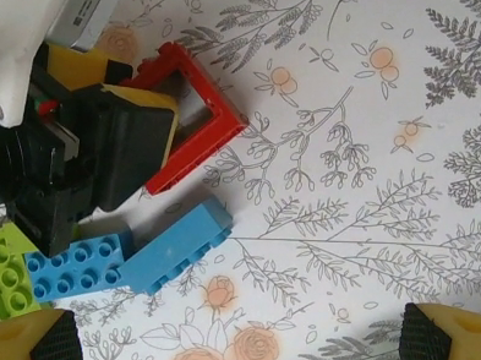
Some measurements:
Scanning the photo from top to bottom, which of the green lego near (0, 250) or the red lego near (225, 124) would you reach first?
the red lego
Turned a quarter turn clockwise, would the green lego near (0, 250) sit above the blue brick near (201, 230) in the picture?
yes
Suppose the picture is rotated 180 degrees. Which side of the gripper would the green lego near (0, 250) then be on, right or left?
right
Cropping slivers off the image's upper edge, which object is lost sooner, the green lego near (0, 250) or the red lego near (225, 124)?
the red lego
